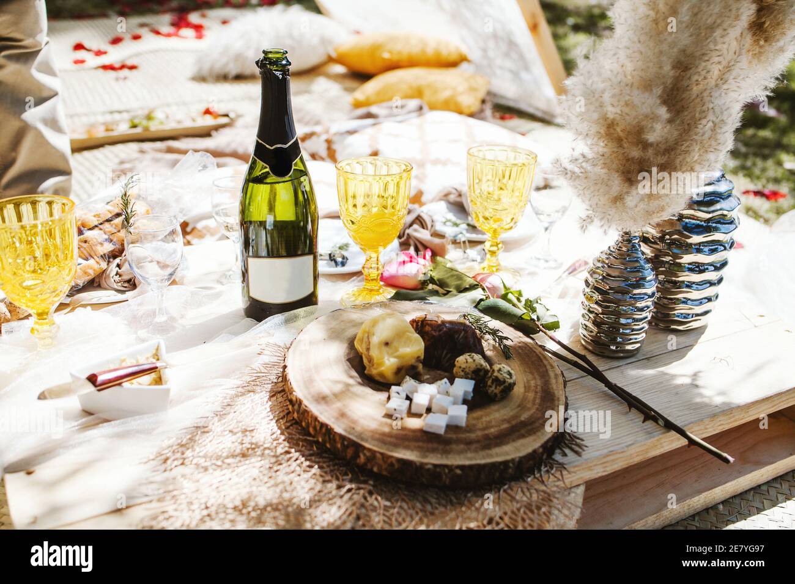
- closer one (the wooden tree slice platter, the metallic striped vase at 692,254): The wooden tree slice platter.
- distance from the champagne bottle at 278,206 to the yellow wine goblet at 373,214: 11 centimetres.
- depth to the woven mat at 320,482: 83 centimetres.
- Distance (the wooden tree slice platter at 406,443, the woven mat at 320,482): 9 centimetres.
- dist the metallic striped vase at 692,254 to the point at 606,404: 23 centimetres.
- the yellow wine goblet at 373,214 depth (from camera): 107 centimetres.
